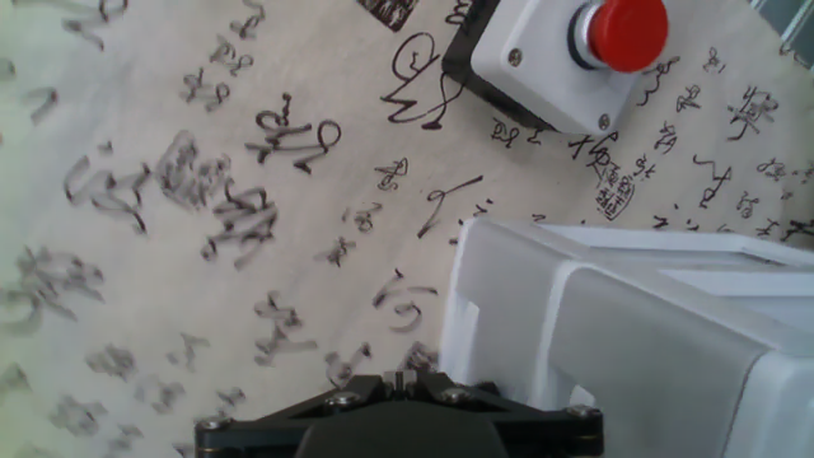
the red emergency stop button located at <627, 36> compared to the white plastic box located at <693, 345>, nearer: The white plastic box
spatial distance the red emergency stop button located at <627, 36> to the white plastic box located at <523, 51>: 4.0 cm
